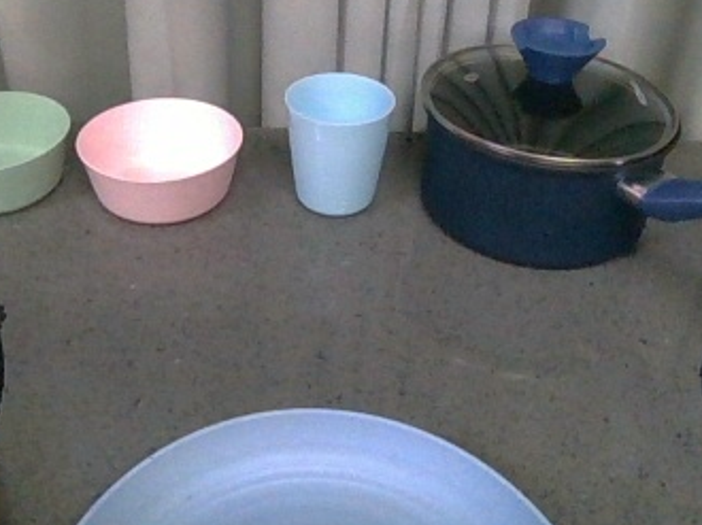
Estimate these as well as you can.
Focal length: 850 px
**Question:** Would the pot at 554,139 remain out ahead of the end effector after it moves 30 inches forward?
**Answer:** Nope.

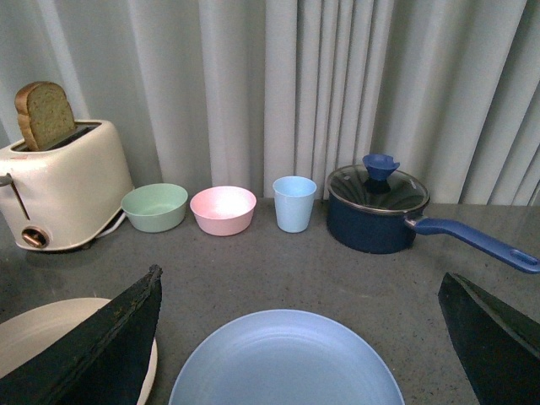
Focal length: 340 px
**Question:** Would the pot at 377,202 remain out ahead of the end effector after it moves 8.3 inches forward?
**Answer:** Yep.

